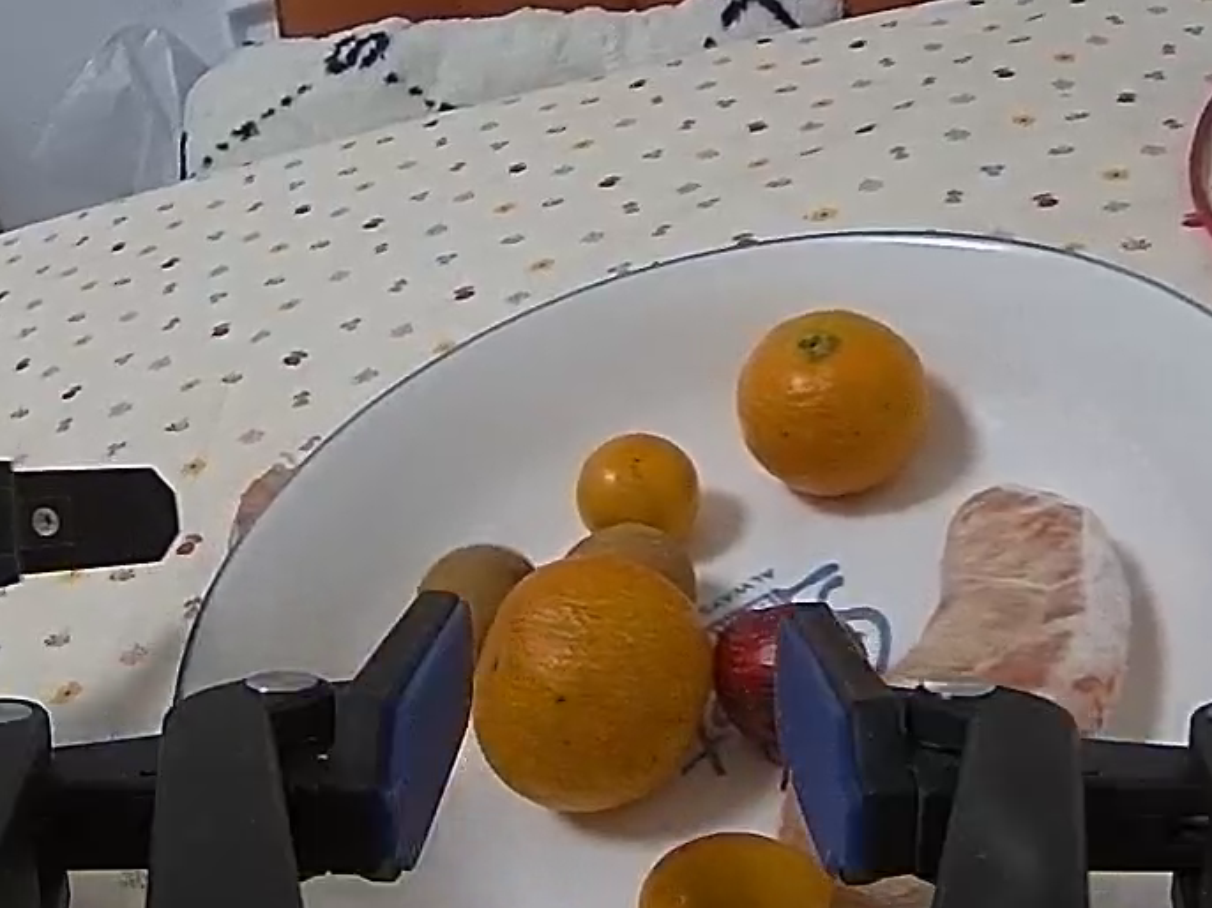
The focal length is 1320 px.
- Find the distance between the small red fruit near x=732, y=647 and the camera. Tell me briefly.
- Depth: 21.2cm.
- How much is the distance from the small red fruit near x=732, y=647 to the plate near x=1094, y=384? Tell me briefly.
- About 9.5cm.
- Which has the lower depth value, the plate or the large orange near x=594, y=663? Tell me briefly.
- The large orange, I think.
